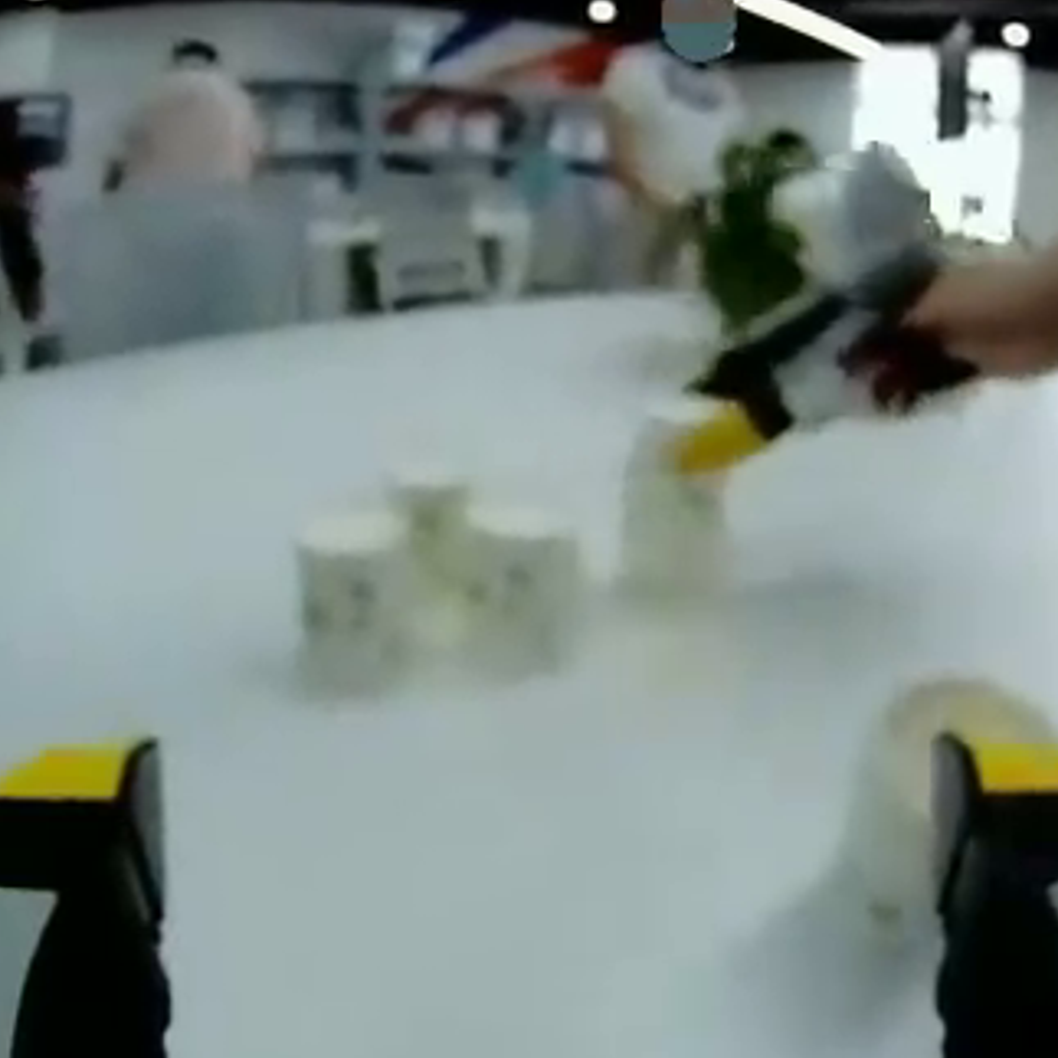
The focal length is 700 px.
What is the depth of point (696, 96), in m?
1.59
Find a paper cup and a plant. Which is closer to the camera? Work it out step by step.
Paper cup: at (352, 561), depth ≈ 30.4 cm
Plant: at (755, 273), depth ≈ 78.1 cm
Comparison: 30.4 < 78.1
Closer to the camera: paper cup
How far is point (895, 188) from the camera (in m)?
0.29
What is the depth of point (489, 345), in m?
1.00
